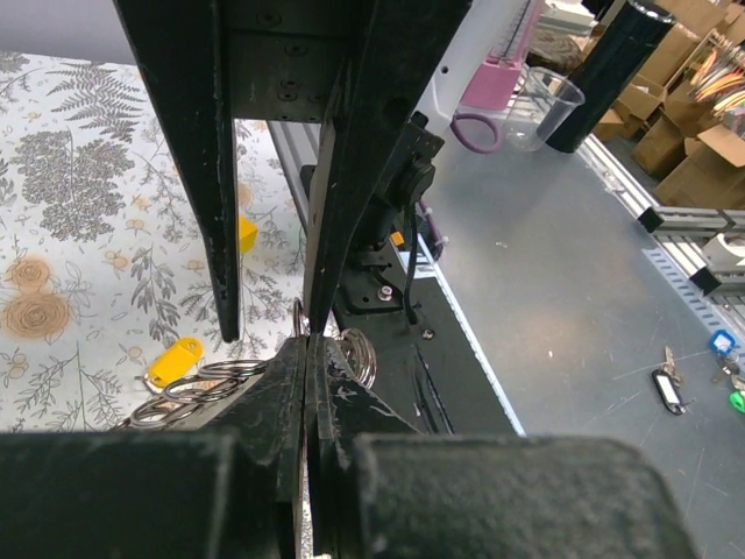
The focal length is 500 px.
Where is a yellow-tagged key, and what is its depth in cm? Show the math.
Location: (171, 366)
Edges: (153, 384), (197, 340)
Span in the image = √((197 - 153)² + (384 - 340)²) = 62 px
Real span ≈ 4.6 cm
Distance from the camera = focal length · real span / span in the image = 500 · 4.6 / 62 = 37.1 cm
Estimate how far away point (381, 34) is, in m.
0.105
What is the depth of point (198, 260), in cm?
44.3
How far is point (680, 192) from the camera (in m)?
2.517
